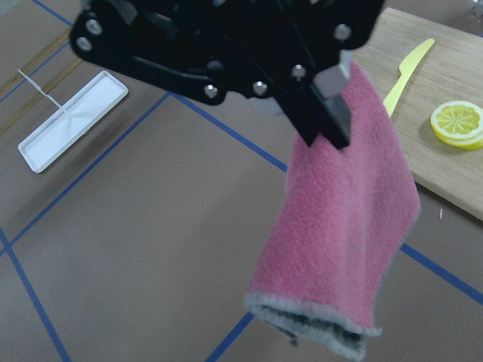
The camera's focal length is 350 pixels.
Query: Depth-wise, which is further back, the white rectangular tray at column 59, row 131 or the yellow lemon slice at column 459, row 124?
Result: white rectangular tray
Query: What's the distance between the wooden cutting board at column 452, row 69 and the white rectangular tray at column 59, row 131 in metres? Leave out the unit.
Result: 0.708
